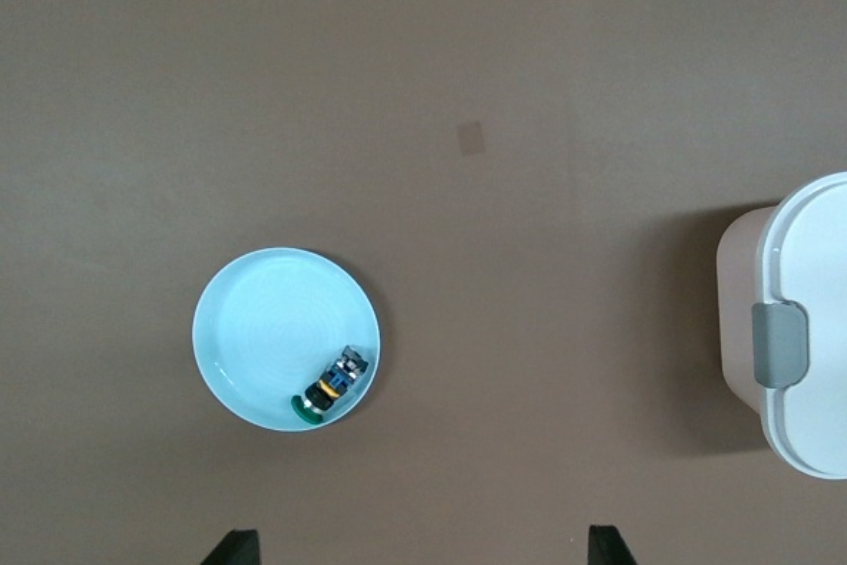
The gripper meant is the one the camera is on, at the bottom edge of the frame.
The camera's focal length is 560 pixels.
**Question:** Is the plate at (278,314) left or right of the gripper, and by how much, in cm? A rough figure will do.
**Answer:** 18 cm left

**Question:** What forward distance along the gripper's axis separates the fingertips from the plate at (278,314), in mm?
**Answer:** Roughly 400 mm

